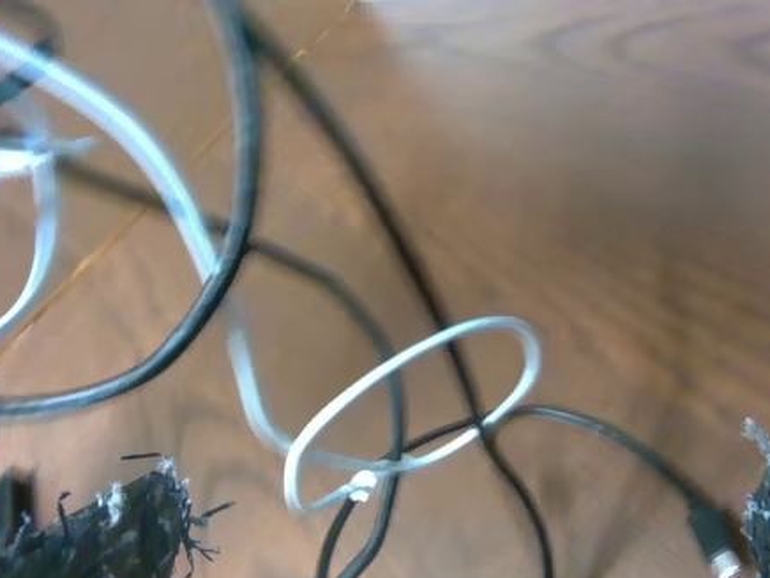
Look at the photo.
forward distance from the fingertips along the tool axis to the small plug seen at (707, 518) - 108 mm
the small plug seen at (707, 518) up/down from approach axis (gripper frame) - down by 103 mm
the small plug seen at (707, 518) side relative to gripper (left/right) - right
